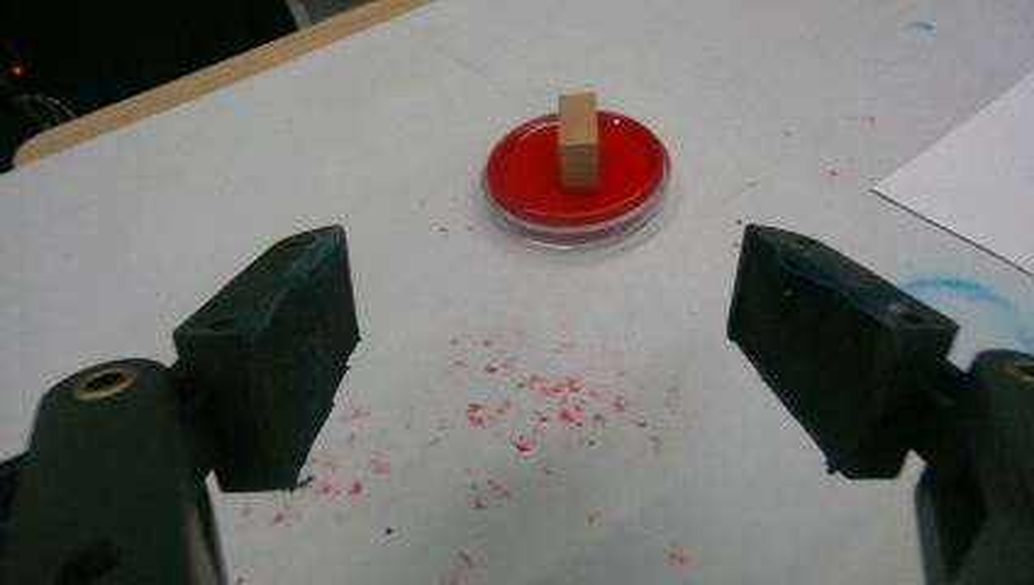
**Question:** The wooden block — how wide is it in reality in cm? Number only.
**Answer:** 1.5

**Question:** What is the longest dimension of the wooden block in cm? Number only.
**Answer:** 4.0

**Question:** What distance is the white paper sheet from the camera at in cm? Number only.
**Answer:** 20.9

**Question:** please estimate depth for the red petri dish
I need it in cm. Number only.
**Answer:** 22.5

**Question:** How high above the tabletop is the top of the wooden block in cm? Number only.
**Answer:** 3.8

